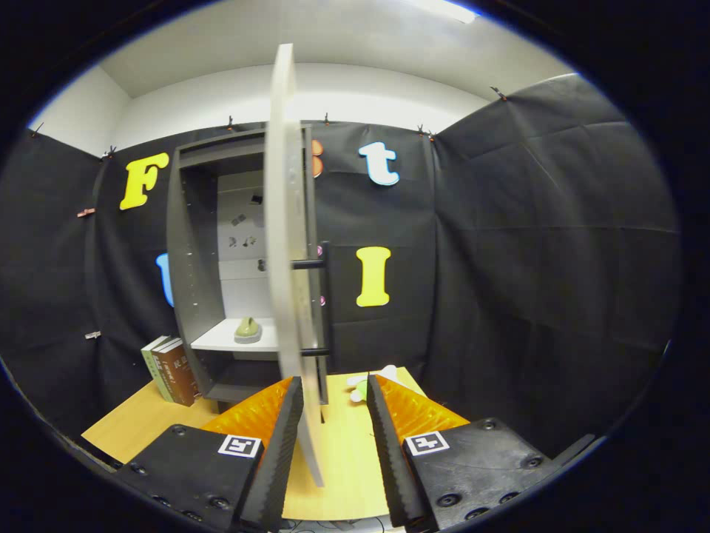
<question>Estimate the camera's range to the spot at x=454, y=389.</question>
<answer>1.084 metres.</answer>
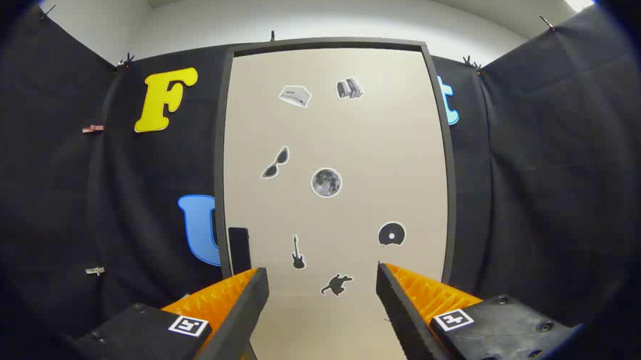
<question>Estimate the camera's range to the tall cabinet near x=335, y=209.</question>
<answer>0.339 metres.</answer>
